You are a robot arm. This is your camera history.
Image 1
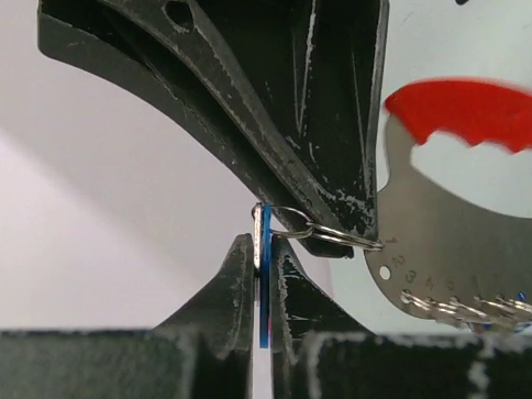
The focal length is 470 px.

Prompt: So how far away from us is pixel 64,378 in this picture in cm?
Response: 3.3 cm

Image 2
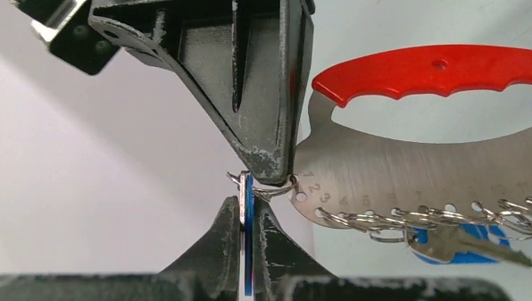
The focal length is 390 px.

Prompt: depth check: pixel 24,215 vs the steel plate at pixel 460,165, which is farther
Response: pixel 24,215

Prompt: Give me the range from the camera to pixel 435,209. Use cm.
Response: 15.5 cm

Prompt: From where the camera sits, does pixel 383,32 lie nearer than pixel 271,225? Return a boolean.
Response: false

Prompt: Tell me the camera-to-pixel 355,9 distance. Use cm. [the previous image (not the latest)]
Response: 14.9 cm

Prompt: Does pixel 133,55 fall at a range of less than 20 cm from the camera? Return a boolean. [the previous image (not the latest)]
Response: true

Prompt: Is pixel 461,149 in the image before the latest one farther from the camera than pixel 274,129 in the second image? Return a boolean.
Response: true

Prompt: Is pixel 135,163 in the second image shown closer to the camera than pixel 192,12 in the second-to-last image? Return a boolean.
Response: false

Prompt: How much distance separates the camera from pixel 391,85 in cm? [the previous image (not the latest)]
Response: 63.2 cm

